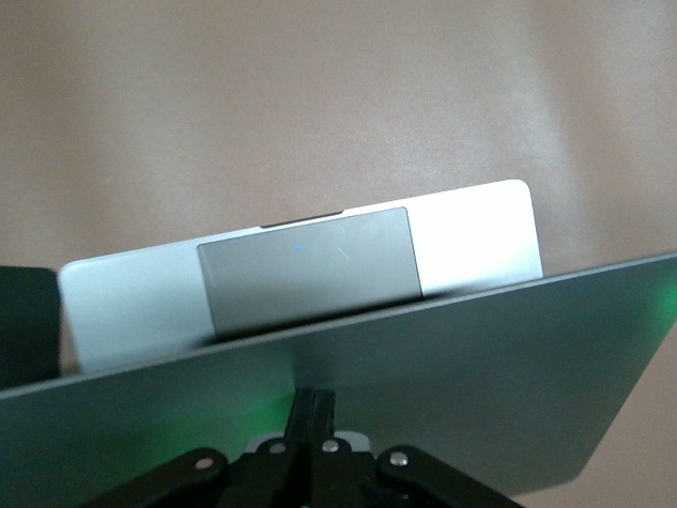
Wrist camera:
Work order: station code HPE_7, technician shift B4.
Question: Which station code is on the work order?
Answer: HPE_7

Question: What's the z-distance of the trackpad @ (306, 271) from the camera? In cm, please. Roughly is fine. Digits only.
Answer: 27

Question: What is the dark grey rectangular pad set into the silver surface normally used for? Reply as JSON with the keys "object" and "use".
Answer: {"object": "trackpad", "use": "moving the pointer and clicking on a laptop"}

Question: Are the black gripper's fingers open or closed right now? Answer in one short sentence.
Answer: The gripper looks closed, with its fingers together.

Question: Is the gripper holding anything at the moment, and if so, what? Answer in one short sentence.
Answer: No, it doesn't appear to be holding anything.

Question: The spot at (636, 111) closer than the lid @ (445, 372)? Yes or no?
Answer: No.

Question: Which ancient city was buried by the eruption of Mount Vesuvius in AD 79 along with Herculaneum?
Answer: Pompeii

